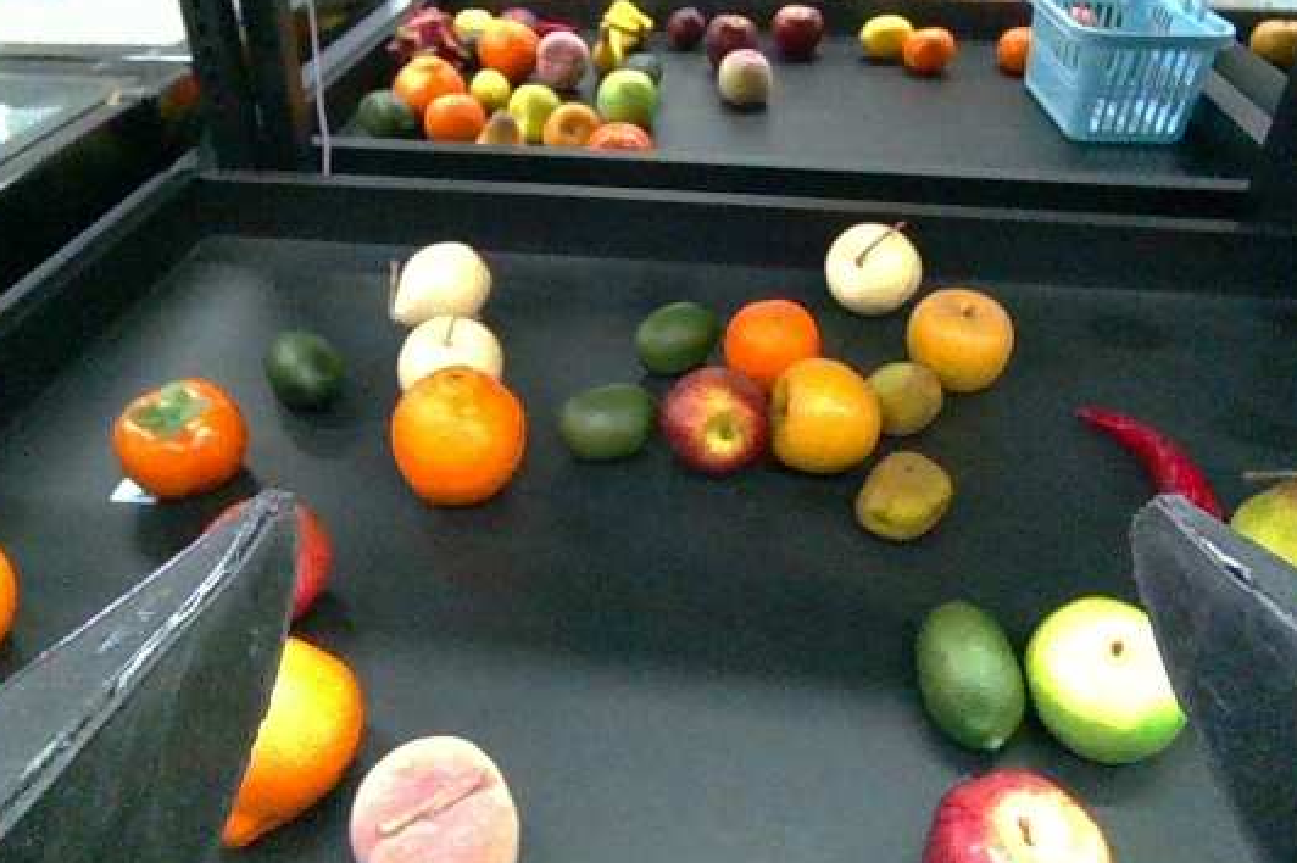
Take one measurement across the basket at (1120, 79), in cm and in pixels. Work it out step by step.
Real size ≈ 27.2 cm
Opposite edges: (1036, 34), (1233, 39)
Apparent size = √((1233 − 1036)² + (39 − 34)²) = 197 px
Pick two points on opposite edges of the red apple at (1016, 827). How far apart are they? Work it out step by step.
Real size ≈ 7.4 cm
Opposite edges: (930, 827), (1098, 827)
Apparent size = 1098 − 930 = 168 px
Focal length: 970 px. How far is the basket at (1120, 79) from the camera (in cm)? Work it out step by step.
Depth = focal length × real size / apparent size = 970 × 27.2 / 197 = 133.9 cm
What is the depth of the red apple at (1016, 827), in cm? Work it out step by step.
Depth = focal length × real size / apparent size = 970 × 7.4 / 168 = 42.7 cm
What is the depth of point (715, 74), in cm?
164.7
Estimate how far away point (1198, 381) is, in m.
0.843
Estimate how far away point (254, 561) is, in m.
0.089
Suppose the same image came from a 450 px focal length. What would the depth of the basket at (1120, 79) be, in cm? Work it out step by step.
Depth = focal length × real size / apparent size = 450 × 27.2 / 197 = 62.1 cm
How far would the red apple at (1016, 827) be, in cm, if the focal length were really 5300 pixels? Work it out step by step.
Depth = focal length × real size / apparent size = 5300 × 7.4 / 168 = 233.5 cm
